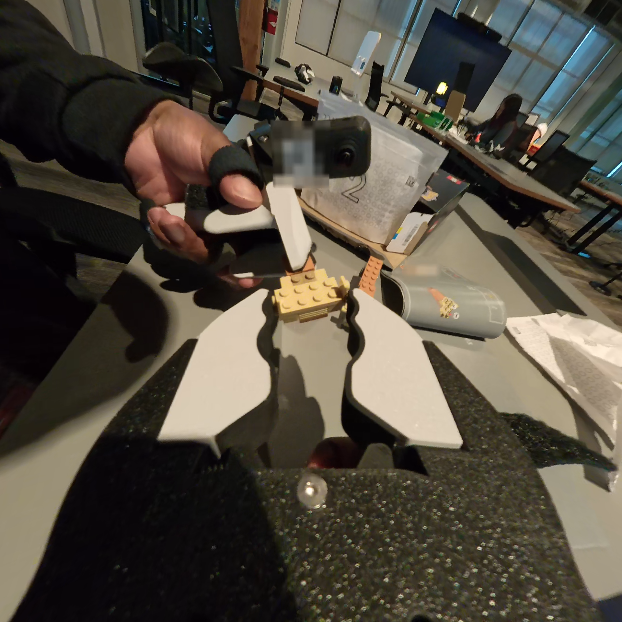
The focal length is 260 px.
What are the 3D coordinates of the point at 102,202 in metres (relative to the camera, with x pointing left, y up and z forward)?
(1.096, 0.571, 1.370)

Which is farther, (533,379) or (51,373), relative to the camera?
(533,379)

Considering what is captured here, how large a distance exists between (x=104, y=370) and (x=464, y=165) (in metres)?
3.134

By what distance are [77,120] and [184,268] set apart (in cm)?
12.7

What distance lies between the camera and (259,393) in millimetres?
73

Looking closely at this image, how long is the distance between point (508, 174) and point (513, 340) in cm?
267.6

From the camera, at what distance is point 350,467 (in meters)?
0.172

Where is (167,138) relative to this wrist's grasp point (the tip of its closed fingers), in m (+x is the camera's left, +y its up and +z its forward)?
(0.101, 0.112, 0.039)

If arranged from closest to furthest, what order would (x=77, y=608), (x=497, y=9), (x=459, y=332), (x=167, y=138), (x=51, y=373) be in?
(x=77, y=608) < (x=51, y=373) < (x=167, y=138) < (x=459, y=332) < (x=497, y=9)

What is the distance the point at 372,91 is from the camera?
3635mm

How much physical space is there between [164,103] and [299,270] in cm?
17.7

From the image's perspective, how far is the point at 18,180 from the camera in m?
1.288

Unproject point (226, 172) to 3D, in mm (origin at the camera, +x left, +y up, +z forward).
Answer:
(50, 83, 157)

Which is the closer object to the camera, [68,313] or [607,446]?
[68,313]

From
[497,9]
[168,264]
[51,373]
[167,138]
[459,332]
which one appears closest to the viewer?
[51,373]

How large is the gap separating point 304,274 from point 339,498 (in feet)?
0.361

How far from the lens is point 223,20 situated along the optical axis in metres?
1.631

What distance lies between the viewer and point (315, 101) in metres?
1.509

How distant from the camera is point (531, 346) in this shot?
331 millimetres

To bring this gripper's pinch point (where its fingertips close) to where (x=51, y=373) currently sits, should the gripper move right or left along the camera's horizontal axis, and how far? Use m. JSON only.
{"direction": "left", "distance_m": 0.160}

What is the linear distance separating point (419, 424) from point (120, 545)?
64 millimetres

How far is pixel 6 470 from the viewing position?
128 millimetres

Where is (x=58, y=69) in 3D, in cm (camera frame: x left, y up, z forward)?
(18.6, 17.8, 19.2)

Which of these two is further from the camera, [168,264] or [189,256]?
[168,264]

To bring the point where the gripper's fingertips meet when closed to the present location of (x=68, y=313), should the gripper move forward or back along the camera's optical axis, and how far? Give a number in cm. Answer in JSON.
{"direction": "forward", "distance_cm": 6.6}

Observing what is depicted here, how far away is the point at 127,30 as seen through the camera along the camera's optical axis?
2.704m

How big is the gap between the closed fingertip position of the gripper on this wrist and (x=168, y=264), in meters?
0.177
